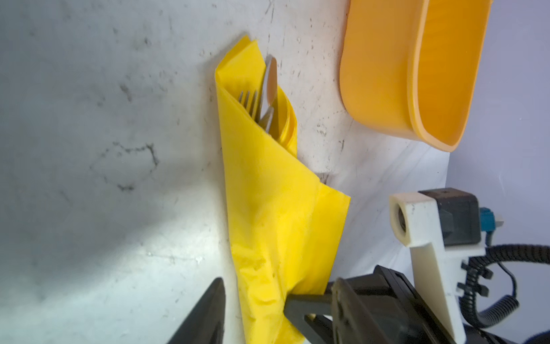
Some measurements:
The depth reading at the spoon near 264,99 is 0.135 metres.
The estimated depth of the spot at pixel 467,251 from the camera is 0.144 metres.
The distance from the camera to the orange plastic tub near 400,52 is 0.135 metres.
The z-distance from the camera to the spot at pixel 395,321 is 0.146 metres.
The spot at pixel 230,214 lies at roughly 0.134 metres from the camera.
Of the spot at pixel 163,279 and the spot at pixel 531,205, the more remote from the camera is the spot at pixel 531,205.
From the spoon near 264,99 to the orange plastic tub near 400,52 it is 0.089 metres.
